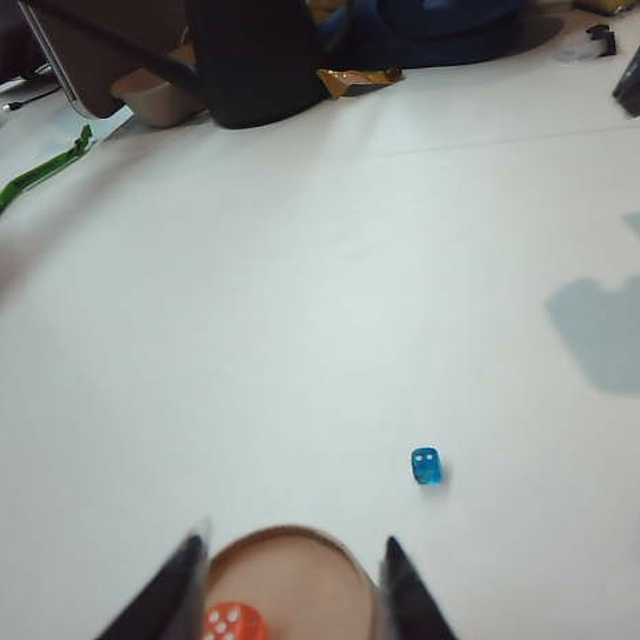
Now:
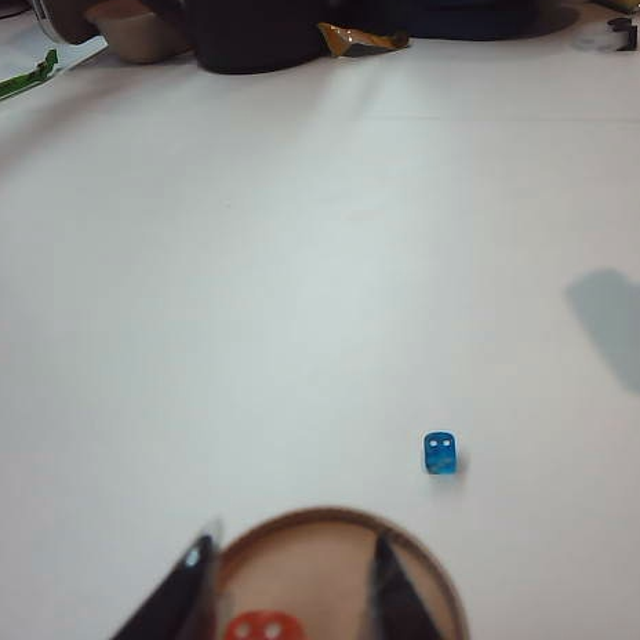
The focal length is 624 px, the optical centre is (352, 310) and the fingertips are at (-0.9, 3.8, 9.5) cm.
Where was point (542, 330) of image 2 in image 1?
[522, 343]
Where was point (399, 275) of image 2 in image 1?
[394, 304]
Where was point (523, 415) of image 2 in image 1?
[502, 424]
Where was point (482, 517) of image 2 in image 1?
[463, 519]
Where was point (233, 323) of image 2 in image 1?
[251, 361]
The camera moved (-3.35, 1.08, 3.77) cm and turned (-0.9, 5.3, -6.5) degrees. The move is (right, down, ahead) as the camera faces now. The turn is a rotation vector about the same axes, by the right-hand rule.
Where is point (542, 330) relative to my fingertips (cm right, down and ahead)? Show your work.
In image 1: (522, 343)
Lens distortion: small
With the camera's turn undone = (522, 343) rotated by (0.9, -5.3, 6.5) degrees = (457, 348)
Shift in x = 457 - 542 = -85 px
Pixels from centre = 457 - 352 = 105 px
Depth = (focal length * move right - pixels from centre * move ahead) / shift = (624 * (-3.35) - 105 * 3.77) / (-85) = (-2090.4 - 395.85) / (-85) = -2486.25 / (-85) = 29.2 cm
Right of the camera = (x - centre x) * depth / focal length = (542 - 352) * 29.2 / 624 = 8.9 cm
Down from the camera = (y - centre y) * depth / focal length = (330 - 310) * 29.2 / 624 = 0.9 cm
From the fingertips = (right, down, depth) - fingertips = (8.9, 0.9, 29.2) - (-0.9, 3.8, 9.5) = (9.8, -2.9, 19.7) cm
Between the fingers? no
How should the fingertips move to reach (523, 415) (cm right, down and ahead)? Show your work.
In image 1: (502, 424)
Lens distortion: small
With the camera's turn undone = (502, 424) rotated by (0.9, -5.3, 6.5) degrees = (429, 425)
Shift in x = 429 - 523 = -94 px
Pixels from centre = 429 - 352 = 77 px
Depth = (focal length * move right - pixels from centre * move ahead) / shift = (624 * (-3.35) - 77 * 3.77) / (-94) = (-2090.4 - 290.29) / (-94) = -2380.69 / (-94) = 25.3 cm
Right of the camera = (x - centre x) * depth / focal length = (523 - 352) * 25.3 / 624 = 6.9 cm
Down from the camera = (y - centre y) * depth / focal length = (415 - 310) * 25.3 / 624 = 4.3 cm
From the fingertips = (right, down, depth) - fingertips = (6.9, 4.3, 25.3) - (-0.9, 3.8, 9.5) = (7.8, 0.5, 15.8) cm
Between the fingers? no
